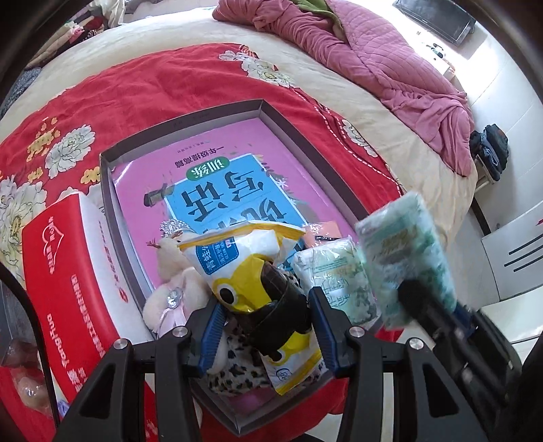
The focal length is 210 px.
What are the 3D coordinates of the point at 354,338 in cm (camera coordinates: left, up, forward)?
(-3.3, -3.9, 7.1)

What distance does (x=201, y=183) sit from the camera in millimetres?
205

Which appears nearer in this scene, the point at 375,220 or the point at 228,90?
the point at 375,220

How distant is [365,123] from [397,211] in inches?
13.19

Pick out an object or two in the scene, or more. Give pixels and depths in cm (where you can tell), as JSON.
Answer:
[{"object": "grey tray", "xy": [264, 109], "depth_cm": 24.8}, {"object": "red tissue box", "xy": [64, 265]}, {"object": "pink book", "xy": [217, 163], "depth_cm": 21.9}, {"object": "cream plush toy", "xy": [173, 272], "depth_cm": 11.8}]

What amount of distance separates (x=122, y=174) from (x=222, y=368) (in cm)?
21.5

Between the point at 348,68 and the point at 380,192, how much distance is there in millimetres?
459

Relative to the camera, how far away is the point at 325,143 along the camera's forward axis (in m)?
0.27

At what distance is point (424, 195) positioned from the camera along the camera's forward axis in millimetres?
302

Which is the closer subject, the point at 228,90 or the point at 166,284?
the point at 166,284

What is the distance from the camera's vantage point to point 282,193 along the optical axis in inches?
8.76

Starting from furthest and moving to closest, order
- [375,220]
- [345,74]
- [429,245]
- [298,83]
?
1. [345,74]
2. [298,83]
3. [375,220]
4. [429,245]

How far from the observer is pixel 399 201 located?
105 millimetres

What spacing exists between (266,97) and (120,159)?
23.9 centimetres

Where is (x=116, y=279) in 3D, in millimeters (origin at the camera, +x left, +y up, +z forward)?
(102, -28, 111)

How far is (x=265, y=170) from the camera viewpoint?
23.0 cm

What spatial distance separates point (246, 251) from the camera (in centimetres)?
9.5

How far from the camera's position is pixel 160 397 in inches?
1.64
